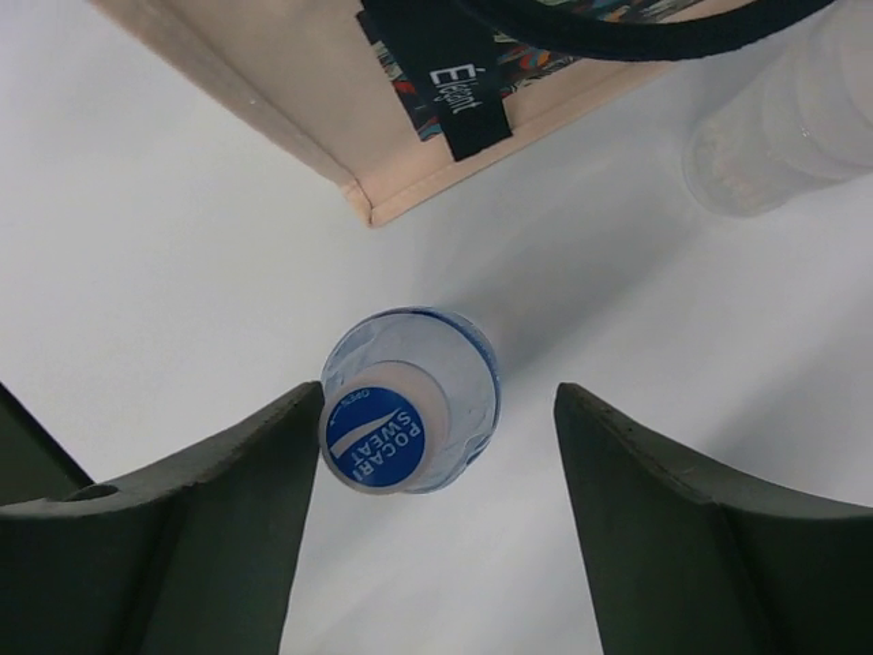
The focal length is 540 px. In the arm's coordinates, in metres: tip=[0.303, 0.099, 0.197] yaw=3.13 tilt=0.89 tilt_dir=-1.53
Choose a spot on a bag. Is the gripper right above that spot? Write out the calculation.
Bag: pixel (332, 78)
Going straight down, the gripper lands at: (438, 390)
Error right in the picture ~ -0.045 m
Error up in the picture ~ 0.115 m
Picture right, in the arm's axes = (cos(yaw), sin(yaw)) = (cos(3.13), sin(3.13)) = (-1.000, 0.012)
Picture up, in the arm's axes = (-sin(yaw), cos(yaw)) = (-0.012, -1.000)
Move = error right * picture right + error up * picture up = -0.045 * (-1.000, 0.012) + 0.115 * (-0.012, -1.000) = (0.044, -0.116) m
Goal = tip + move = (0.303, 0.099) + (0.044, -0.116) = (0.347, -0.017) m
Length of the move = sqrt(0.044**2 + (-0.116)**2) = 0.124 m
Lined up (within 0.02 m)? 0.124 >= 0.02, so no
